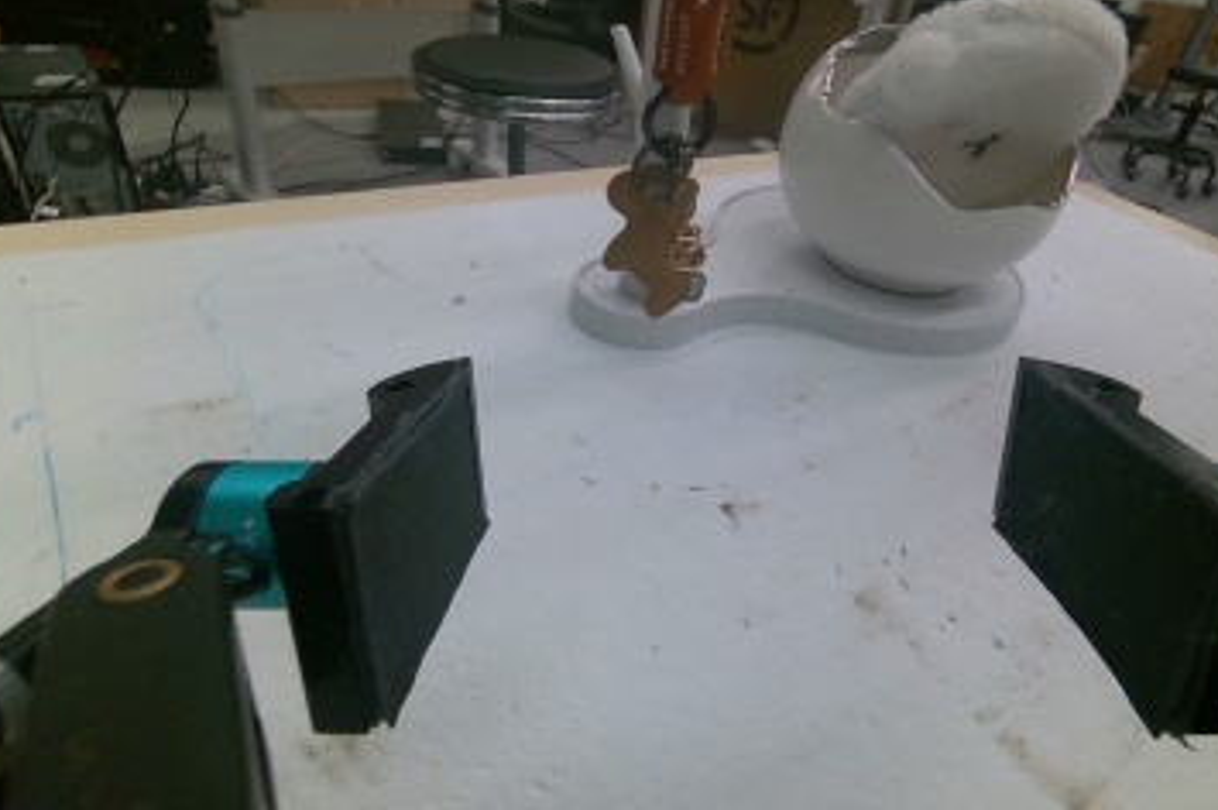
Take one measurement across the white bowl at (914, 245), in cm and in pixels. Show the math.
True size ≈ 12.7 cm
Opposite edges: (793, 96), (1025, 255)
Apparent size = √((1025 - 793)² + (255 - 96)²) = 281 px
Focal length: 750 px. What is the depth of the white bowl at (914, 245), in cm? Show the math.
Depth = focal length × true size / apparent size = 750 × 12.7 / 281 = 33.9 cm
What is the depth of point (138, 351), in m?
0.26
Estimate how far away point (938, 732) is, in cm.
19.0
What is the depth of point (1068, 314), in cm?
40.8
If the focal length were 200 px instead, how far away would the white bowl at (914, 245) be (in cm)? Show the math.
Depth = focal length × true size / apparent size = 200 × 12.7 / 281 = 9.0 cm
